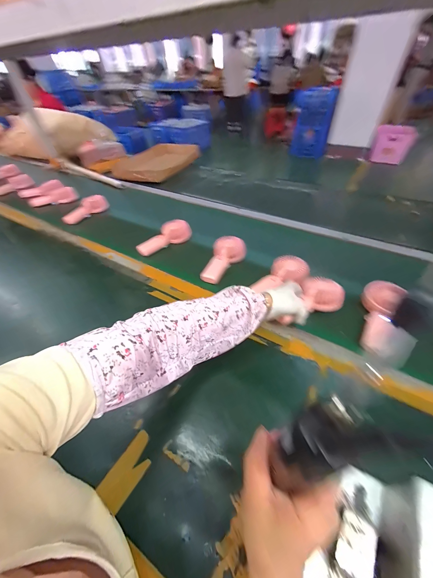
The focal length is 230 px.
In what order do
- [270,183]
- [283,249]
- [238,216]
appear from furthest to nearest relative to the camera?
[270,183], [238,216], [283,249]

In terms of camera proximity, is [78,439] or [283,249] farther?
[283,249]

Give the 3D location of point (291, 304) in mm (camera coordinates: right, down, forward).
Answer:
(147, 31, 439)

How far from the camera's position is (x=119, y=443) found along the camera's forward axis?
363 millimetres

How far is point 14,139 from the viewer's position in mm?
1483

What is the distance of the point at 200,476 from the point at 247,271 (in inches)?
20.93

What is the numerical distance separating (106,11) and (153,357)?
472 mm

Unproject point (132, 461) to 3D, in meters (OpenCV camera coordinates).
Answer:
(-0.129, 0.264, 0.346)

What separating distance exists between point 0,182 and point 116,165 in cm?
60.1

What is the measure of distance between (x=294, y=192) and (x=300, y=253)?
0.471 metres

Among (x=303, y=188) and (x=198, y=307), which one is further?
(x=303, y=188)

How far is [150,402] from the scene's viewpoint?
405 mm

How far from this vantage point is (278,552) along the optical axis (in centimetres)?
16.8

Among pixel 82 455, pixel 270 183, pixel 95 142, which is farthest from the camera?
pixel 95 142

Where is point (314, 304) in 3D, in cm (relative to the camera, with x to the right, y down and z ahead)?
(21.9, 3.5, 50.2)

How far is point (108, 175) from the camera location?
47.06 inches

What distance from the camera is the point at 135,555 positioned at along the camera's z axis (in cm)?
27.4

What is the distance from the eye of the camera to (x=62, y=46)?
75.2 cm

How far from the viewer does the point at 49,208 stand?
1.026 m

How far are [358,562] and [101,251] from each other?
0.821 m

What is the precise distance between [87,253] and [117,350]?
56.6cm

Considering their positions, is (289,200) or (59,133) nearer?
(289,200)

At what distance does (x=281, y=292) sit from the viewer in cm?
44.3
